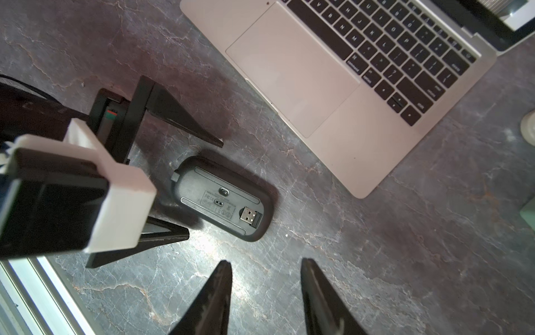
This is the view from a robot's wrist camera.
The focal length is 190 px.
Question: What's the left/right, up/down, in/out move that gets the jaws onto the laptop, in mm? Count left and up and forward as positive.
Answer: -107, +81, +171

